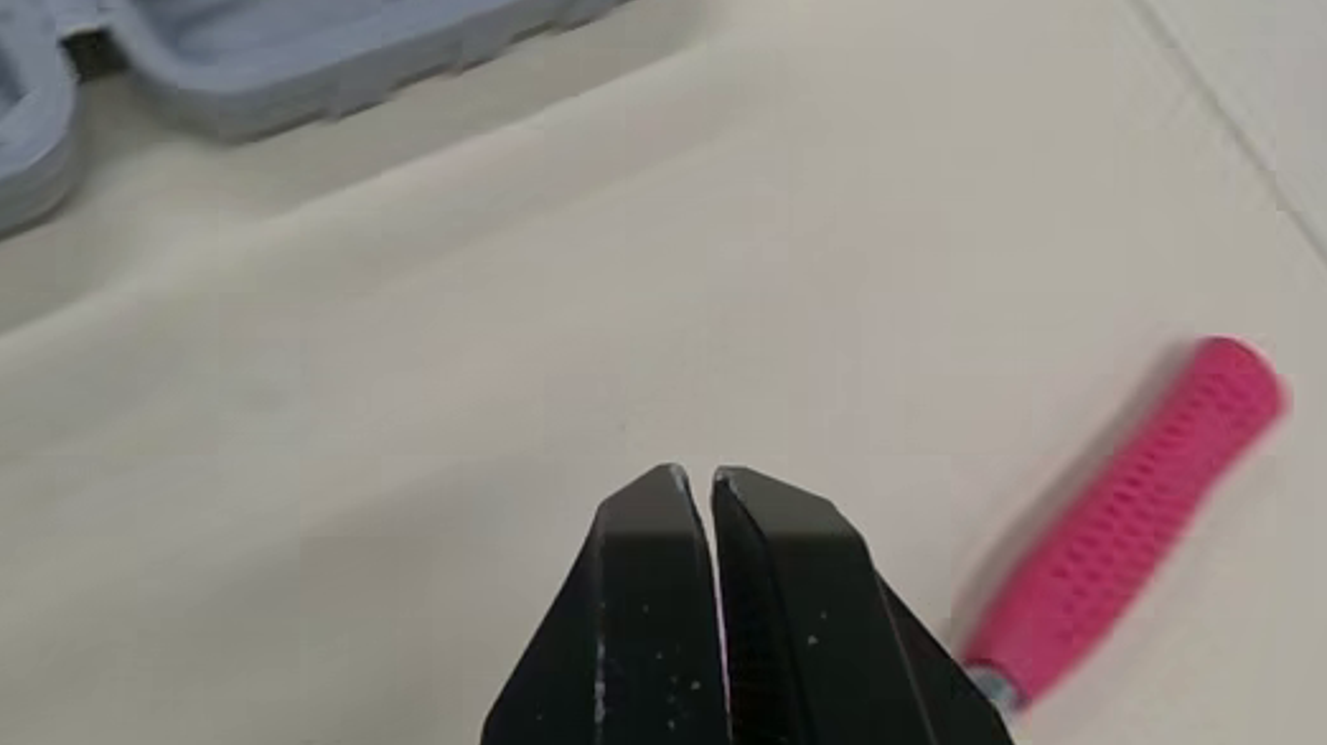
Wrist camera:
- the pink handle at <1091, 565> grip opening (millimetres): 20
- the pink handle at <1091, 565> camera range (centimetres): 18.3
